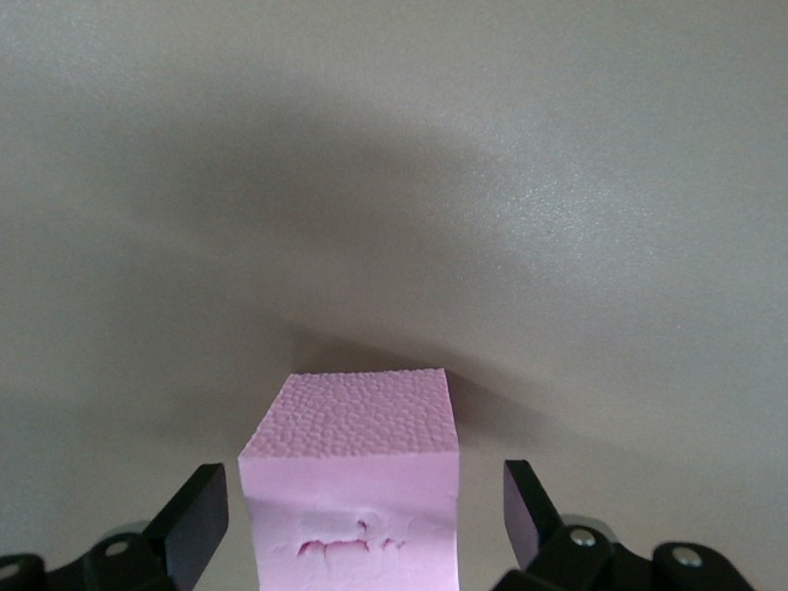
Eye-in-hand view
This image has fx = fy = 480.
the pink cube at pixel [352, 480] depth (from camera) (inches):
4.6
